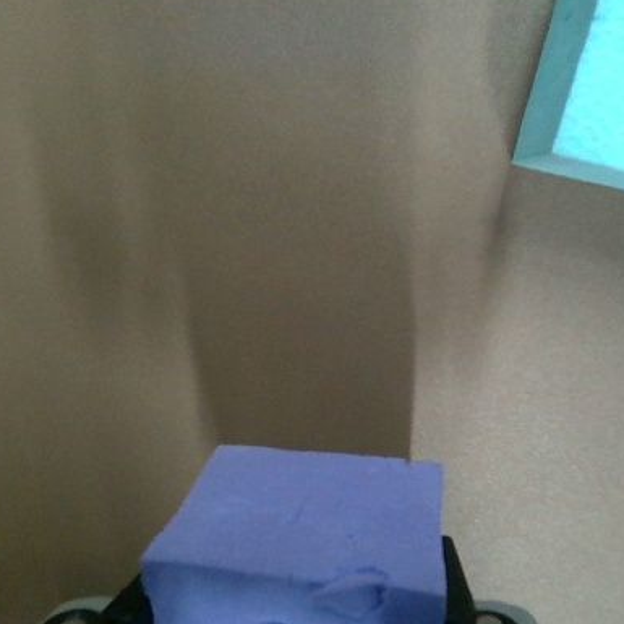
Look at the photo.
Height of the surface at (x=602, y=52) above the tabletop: 6.1cm
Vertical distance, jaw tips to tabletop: 5.8cm
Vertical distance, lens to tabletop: 19.9cm
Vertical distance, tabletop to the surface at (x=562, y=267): 0.0cm
